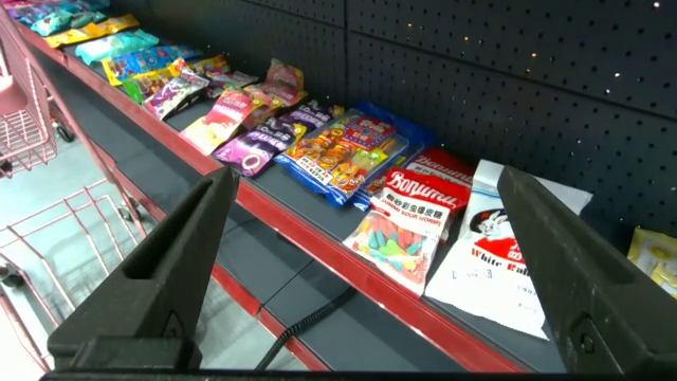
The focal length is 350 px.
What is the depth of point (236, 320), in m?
0.972
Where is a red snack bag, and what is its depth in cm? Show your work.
Pixel: (394, 239)
Opposite edges: (373, 206), (439, 239)
Size in pixels = √((439 − 373)² + (239 − 206)²) = 74 px
True size ≈ 10.3 cm
Distance from the camera = focal length × true size ÷ size in pixels = 350 × 10.3 ÷ 74 = 48.7 cm
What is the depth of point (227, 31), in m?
0.913
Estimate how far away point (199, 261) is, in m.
0.096
